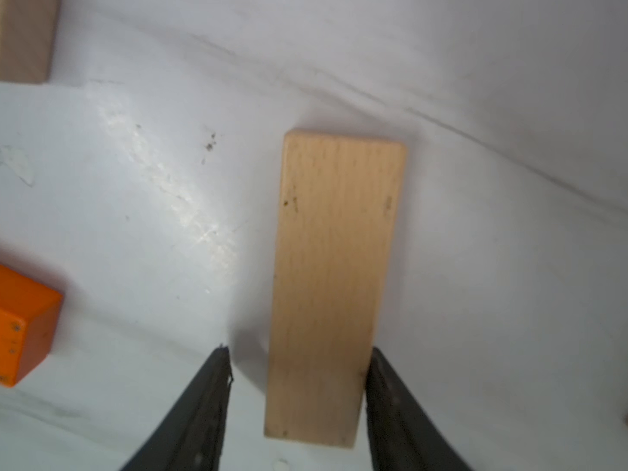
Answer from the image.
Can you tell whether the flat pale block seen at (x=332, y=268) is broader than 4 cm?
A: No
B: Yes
A
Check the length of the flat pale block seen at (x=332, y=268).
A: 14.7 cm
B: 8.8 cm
B
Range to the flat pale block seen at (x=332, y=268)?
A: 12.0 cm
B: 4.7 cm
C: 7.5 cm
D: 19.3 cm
C
